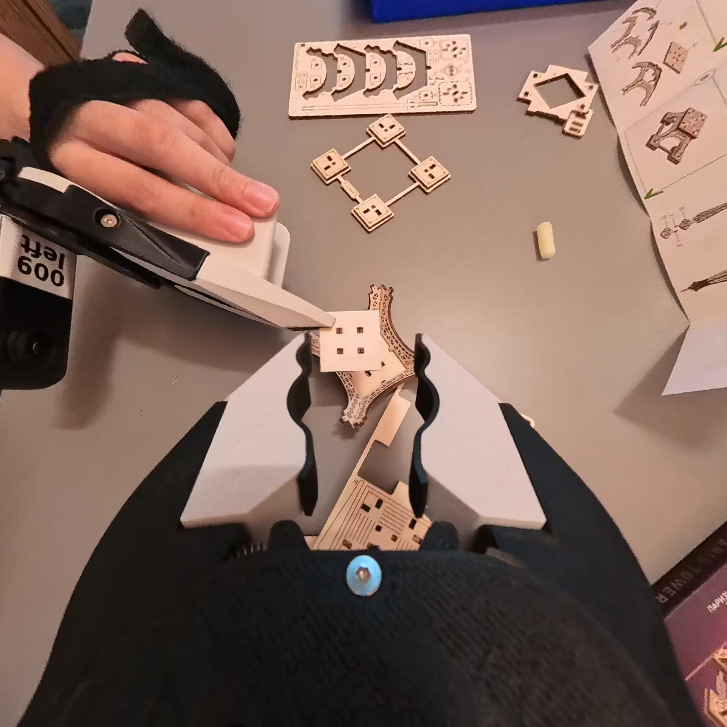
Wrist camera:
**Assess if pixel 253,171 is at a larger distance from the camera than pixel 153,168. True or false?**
true

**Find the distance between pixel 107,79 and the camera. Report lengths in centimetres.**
roughly 13.1 centimeters

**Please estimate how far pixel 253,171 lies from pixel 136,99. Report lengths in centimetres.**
roughly 13.6 centimeters

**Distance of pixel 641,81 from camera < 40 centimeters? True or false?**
true

